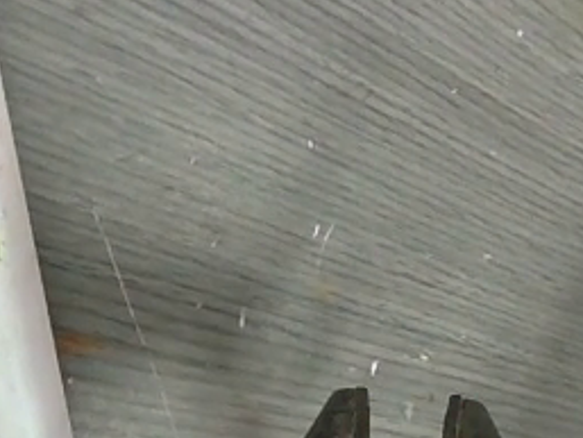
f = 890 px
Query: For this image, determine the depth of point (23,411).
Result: about 0.144 m
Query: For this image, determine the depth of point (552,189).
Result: about 0.206 m
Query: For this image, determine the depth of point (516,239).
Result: about 0.203 m
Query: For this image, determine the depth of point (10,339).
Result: about 0.141 m
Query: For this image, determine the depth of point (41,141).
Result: about 0.148 m
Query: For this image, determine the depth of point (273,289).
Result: about 0.173 m
